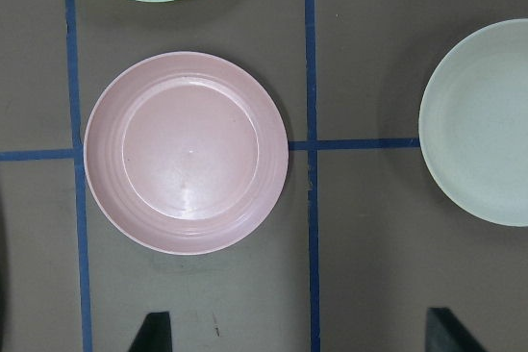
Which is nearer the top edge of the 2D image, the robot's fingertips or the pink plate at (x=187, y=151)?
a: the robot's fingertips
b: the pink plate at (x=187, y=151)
b
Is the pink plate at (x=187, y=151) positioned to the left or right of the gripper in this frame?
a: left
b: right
a
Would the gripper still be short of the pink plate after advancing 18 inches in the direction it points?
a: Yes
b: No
b
